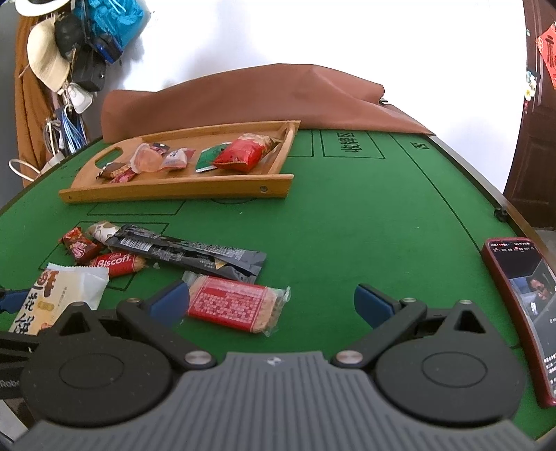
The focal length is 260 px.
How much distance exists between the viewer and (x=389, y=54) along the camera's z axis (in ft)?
2.506

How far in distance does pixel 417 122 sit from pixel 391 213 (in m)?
0.367

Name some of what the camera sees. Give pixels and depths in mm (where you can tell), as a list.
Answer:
- red phone [521,305]
- red cracker packet [233,305]: 161 mm

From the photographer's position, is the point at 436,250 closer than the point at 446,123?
Yes

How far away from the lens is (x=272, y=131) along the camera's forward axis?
0.465 meters

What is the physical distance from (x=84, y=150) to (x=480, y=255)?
3.135ft

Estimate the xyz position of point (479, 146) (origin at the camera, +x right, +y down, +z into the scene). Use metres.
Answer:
(0.928, -0.346, 0.875)

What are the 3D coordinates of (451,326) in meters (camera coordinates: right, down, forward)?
(0.056, 0.033, 0.064)

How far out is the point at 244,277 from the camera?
0.189 metres

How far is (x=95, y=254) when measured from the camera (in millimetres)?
214

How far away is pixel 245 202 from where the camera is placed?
0.282 metres

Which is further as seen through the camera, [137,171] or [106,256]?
[137,171]

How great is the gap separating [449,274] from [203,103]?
1.912 feet

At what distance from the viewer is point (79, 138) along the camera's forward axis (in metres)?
0.797

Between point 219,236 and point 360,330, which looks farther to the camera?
point 219,236

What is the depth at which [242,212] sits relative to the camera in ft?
0.872

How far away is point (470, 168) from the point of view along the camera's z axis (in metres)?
0.315

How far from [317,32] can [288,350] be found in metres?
1.008
